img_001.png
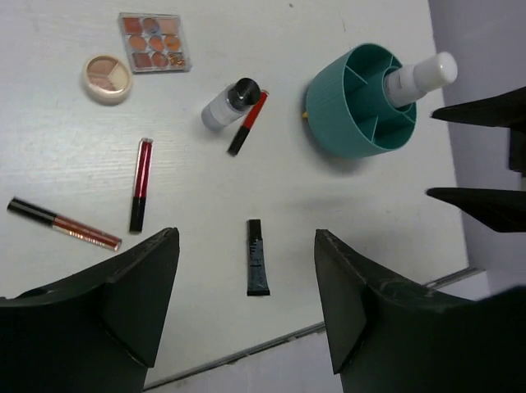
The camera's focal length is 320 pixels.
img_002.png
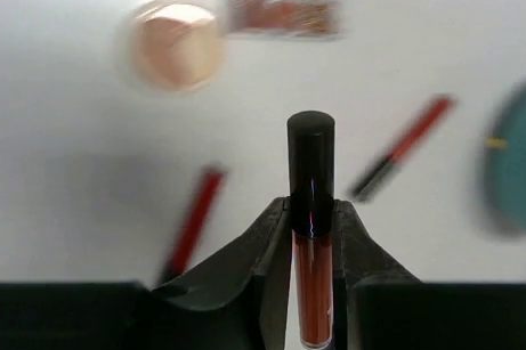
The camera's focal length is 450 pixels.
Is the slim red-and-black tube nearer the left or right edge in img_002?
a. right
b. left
a
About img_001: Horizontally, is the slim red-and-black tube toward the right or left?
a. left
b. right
a
